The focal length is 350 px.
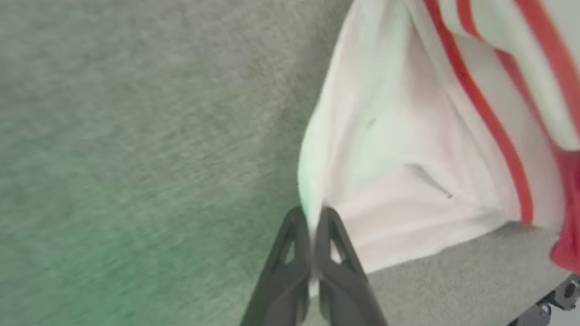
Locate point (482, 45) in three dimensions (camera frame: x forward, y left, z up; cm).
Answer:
(9.2, -5.2, 3.2)

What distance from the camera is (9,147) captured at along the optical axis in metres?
0.09

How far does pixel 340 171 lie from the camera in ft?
0.34

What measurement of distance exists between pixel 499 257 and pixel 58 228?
6.76 inches

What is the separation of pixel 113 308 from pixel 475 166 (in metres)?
0.12

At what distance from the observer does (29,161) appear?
88 mm

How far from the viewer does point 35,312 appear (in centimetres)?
9.5

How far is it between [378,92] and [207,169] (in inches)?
2.10

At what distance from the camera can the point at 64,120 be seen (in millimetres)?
88

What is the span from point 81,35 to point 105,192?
0.04 metres

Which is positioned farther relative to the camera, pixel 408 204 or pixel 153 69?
pixel 408 204

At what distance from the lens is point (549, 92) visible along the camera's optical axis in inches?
2.68

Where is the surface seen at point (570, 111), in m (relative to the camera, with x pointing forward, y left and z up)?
(0.066, -0.056, 0.011)

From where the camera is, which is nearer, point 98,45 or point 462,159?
point 98,45

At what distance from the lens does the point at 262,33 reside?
0.324 ft

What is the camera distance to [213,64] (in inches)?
3.80

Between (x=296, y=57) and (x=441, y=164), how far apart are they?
0.05 metres

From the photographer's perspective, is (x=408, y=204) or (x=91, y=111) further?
(x=408, y=204)

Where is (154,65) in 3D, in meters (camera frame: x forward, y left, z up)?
(0.092, 0.033, 0.024)

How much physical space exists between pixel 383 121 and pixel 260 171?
0.04m

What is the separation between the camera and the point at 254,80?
0.329 feet
